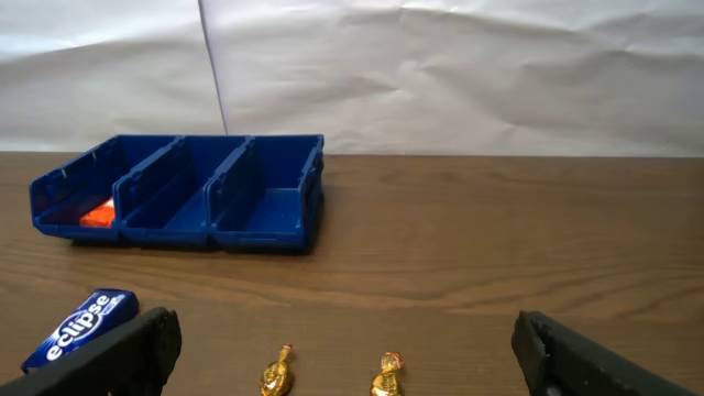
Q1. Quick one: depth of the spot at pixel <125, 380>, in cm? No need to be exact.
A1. Its depth is about 7 centimetres.

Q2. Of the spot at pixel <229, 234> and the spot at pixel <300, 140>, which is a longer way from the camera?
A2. The spot at pixel <300, 140> is the farther one.

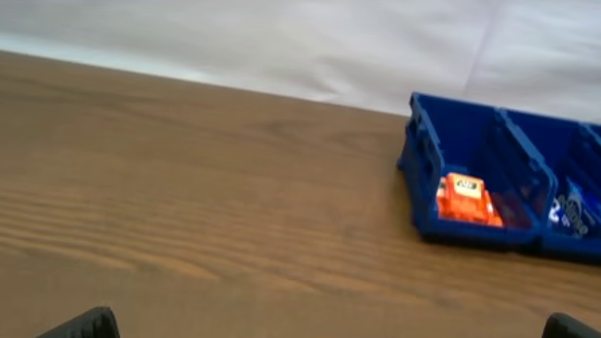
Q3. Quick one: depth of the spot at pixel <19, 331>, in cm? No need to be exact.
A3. Its depth is about 26 centimetres.

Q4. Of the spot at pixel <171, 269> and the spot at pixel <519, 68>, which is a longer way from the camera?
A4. The spot at pixel <519, 68> is the farther one.

